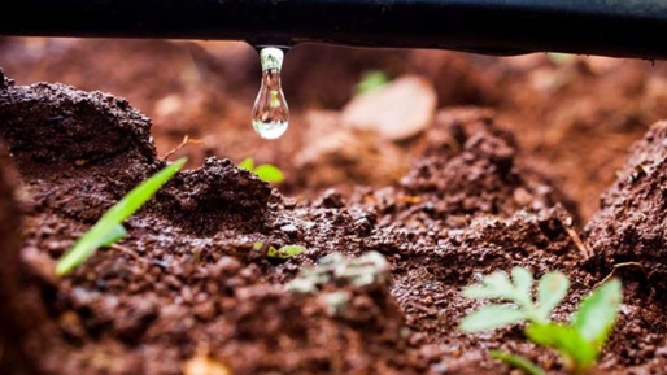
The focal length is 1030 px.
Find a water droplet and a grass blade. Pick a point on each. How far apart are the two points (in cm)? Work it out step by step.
Water droplet: pixel (270, 96), depth ≈ 19.7 cm
Grass blade: pixel (114, 219), depth ≈ 15.4 cm
Difference across the image ≈ 2.7 cm
Depth difference = 19.7 − 15.4 = 4.3 cm
Total distance = √(difference across the image² + depth difference²) = √(2.7² + 4.3²) = 5.1 cm
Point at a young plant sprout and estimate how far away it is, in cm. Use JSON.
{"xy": [539, 317], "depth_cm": 15.2}
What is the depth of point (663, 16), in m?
0.18
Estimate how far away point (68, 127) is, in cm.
18.7
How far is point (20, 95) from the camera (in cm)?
18.7
